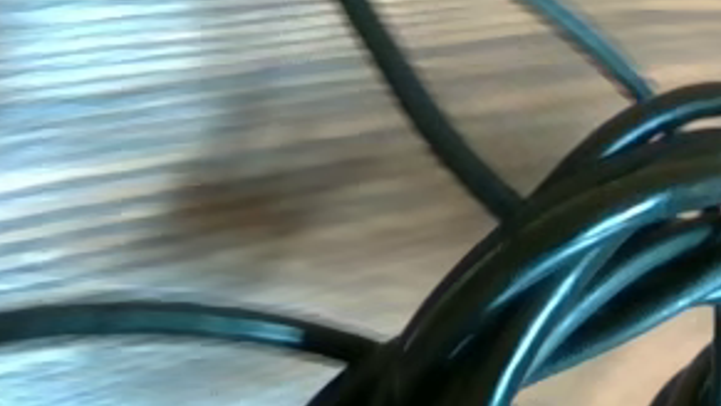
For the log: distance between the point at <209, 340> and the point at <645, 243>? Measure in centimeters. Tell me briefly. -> Around 8.6 cm.
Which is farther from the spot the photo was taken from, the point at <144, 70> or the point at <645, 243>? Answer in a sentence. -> It's the point at <144, 70>.
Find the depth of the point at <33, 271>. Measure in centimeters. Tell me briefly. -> About 13.3 cm.
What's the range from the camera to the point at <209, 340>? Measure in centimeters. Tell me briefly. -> 15.1 cm from the camera.
